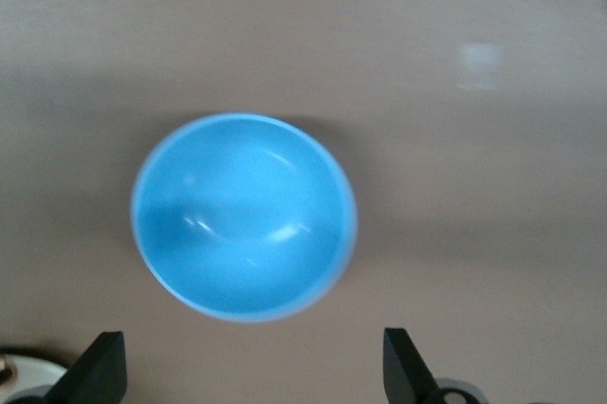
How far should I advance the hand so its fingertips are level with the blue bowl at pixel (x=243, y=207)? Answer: around 15.1cm
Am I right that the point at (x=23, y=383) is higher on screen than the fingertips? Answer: no
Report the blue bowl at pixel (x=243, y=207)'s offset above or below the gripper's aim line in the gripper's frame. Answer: 2.5cm up
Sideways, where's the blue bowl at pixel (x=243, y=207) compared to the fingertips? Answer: 1.9cm to the left
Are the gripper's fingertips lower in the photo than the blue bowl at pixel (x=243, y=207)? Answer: yes
